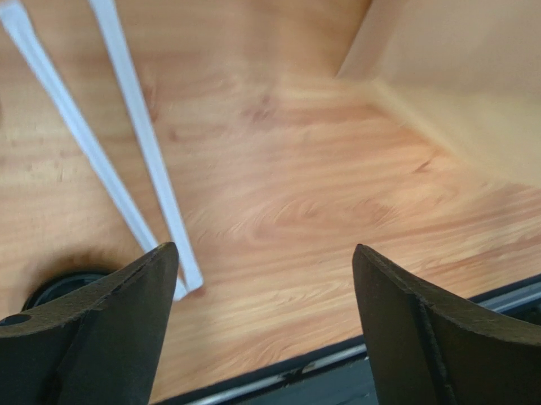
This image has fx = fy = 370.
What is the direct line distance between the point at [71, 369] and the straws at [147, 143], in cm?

Around 22.1 centimetres.

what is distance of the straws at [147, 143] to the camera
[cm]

Around 26.8 centimetres.

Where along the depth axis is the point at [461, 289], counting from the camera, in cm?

Around 49.8 centimetres.

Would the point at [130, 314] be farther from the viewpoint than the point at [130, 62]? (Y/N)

N.

